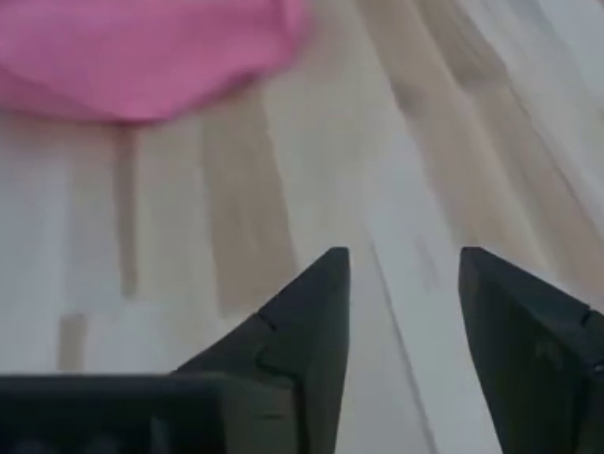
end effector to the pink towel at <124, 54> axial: 28.7 centimetres
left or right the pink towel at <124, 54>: left
